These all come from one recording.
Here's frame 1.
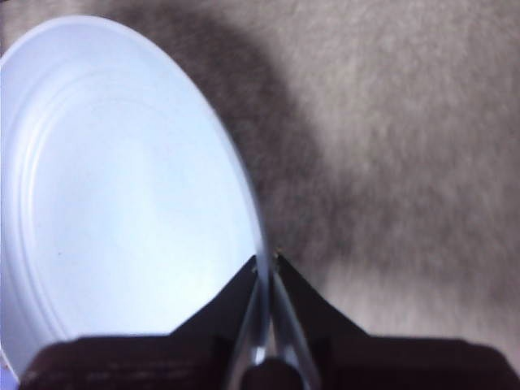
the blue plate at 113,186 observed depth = 17.7 centimetres
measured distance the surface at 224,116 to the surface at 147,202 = 5.4 centimetres
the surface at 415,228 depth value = 12.2 centimetres
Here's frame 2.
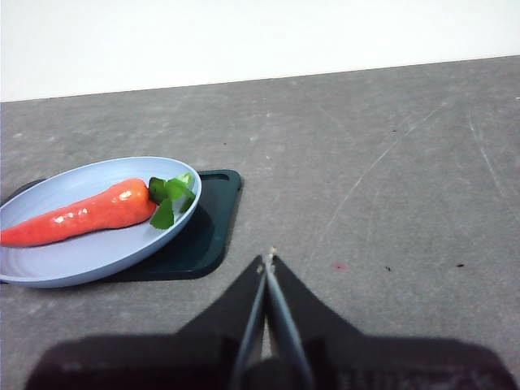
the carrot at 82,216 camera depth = 32.9 centimetres
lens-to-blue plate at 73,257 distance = 32.1 centimetres
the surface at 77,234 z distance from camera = 34.4 centimetres
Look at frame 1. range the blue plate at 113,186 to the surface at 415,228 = 13.5 centimetres
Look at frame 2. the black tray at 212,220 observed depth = 35.2 centimetres
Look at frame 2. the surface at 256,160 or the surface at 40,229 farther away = the surface at 256,160
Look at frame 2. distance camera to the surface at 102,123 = 61.8 centimetres
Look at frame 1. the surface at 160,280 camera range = 17.0 centimetres
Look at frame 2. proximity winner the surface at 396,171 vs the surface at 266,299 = the surface at 266,299
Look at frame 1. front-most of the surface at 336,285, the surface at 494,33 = the surface at 494,33
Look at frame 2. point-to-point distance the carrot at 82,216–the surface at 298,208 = 19.9 centimetres
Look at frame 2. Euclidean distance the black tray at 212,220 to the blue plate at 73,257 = 12.4 centimetres
